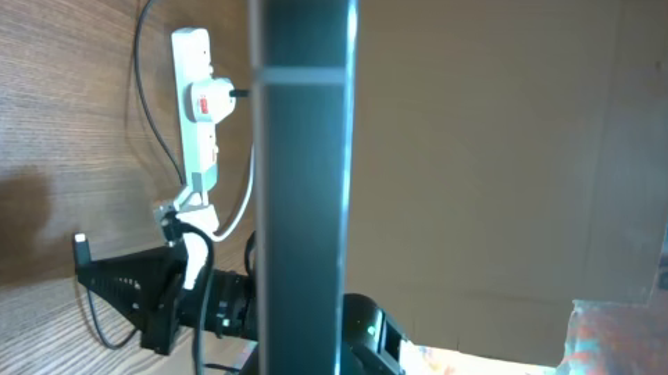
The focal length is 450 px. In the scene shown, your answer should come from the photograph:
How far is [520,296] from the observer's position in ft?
3.12

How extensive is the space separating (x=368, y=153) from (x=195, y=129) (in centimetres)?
47.5

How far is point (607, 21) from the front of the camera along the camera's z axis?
2.860 ft

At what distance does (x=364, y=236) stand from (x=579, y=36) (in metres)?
0.56

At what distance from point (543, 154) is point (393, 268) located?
37.7cm

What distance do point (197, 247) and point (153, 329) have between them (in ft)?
0.25

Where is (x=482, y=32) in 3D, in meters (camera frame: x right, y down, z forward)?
(0.289, -0.302, 0.904)

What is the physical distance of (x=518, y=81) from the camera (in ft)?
2.97

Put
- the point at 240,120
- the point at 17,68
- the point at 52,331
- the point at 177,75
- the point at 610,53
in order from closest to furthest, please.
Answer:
the point at 17,68 < the point at 52,331 < the point at 177,75 < the point at 240,120 < the point at 610,53

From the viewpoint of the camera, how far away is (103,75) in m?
0.41

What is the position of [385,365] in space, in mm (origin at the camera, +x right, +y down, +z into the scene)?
(42, 146, 366)

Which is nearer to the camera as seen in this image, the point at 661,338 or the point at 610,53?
the point at 610,53

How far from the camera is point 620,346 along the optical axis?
231.2 centimetres

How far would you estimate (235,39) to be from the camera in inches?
27.04

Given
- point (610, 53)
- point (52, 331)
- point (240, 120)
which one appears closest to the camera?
point (52, 331)

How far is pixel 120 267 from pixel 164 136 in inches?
7.52

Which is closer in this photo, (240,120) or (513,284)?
(240,120)

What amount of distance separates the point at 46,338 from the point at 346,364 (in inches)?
15.46

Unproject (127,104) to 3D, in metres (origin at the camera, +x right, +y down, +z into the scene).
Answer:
(-0.209, -0.083, 0.446)

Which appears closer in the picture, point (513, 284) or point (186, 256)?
point (186, 256)

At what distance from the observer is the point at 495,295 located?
95.5cm

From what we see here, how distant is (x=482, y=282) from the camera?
95.4 cm

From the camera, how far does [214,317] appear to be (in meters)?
0.37
